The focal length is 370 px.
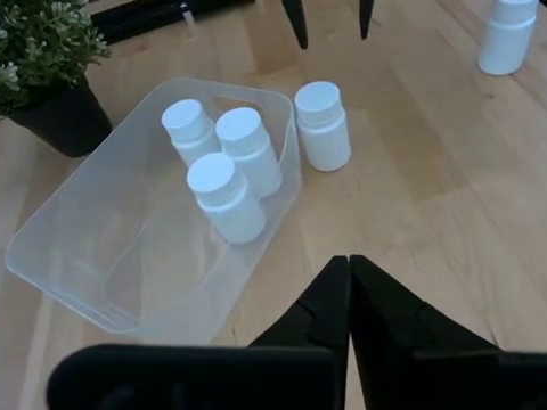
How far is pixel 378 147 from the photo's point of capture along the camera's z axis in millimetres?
330

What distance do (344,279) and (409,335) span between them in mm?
27

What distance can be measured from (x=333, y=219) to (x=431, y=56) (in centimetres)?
22.5

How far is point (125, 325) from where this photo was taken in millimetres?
293

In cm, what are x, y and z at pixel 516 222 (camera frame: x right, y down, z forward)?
(17.8, 1.3, 25.5)

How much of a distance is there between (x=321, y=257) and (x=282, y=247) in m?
0.034

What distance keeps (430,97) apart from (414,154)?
0.075 metres

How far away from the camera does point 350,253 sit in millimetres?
277

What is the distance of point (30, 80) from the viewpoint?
324 mm

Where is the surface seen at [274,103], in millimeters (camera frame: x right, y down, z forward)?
(1, -80, 292)

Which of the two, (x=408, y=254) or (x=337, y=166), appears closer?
(x=408, y=254)

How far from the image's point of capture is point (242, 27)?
1.686 ft

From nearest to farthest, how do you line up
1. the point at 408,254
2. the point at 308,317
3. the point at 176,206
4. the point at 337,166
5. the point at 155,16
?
the point at 308,317, the point at 408,254, the point at 337,166, the point at 176,206, the point at 155,16

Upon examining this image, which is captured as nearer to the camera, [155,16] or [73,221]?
[73,221]

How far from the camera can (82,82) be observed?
15.25 inches

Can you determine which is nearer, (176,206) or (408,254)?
(408,254)

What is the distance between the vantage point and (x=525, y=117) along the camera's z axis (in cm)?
30.6

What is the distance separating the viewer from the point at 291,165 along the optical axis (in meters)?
0.302

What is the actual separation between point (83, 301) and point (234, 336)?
14.0 cm

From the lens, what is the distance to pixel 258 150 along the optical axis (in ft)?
0.940

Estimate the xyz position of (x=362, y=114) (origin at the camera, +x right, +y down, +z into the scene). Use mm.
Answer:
(89, -89, 359)

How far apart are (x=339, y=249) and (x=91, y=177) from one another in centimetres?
20.6

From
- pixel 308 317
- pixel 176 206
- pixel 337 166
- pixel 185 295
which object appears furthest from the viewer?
pixel 176 206
